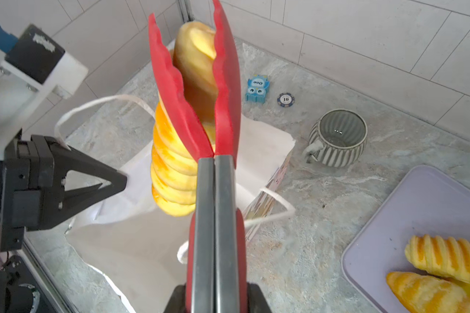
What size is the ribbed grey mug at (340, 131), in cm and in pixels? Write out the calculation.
Real span ≈ 10.7 cm
Opposite edges: (327, 165), (349, 110)
Apparent span = √((349 − 327)² + (165 − 110)²) = 59 px
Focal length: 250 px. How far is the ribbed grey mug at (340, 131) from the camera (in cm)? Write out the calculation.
Distance from the camera = focal length × real span ÷ apparent span = 250 × 10.7 ÷ 59 = 45.3 cm
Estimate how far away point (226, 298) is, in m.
0.08
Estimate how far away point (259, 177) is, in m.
0.23
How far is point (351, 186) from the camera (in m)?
0.48
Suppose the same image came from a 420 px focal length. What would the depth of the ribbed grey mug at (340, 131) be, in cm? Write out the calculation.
Distance from the camera = focal length × real span ÷ apparent span = 420 × 10.7 ÷ 59 = 76.2 cm
